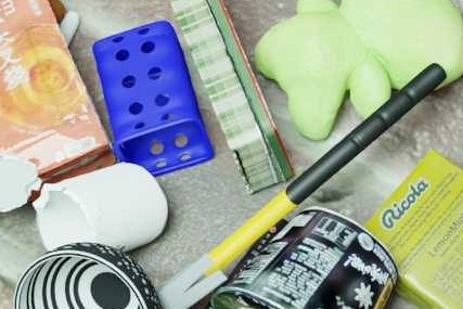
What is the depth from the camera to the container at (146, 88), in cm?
93.6
